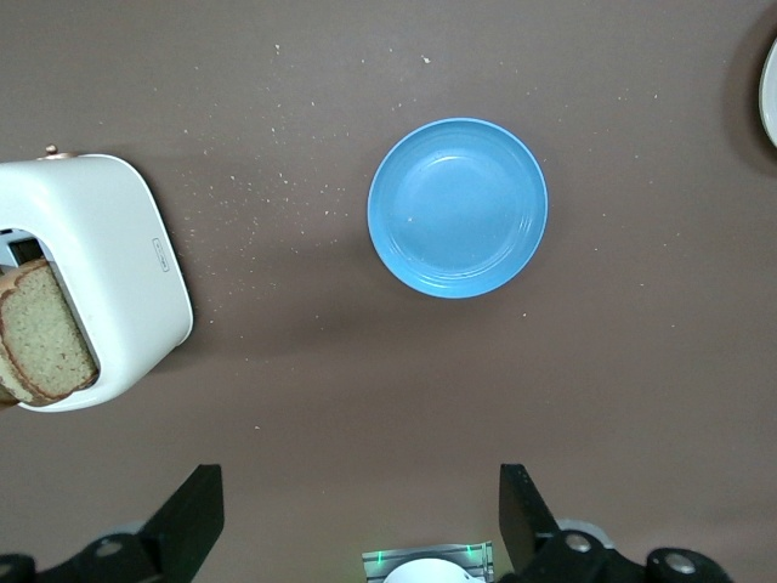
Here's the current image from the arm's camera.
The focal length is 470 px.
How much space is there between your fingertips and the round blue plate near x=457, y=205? 41.0cm
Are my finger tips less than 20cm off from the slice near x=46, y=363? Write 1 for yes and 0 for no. 0
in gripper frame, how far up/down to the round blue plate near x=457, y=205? up by 13.2cm
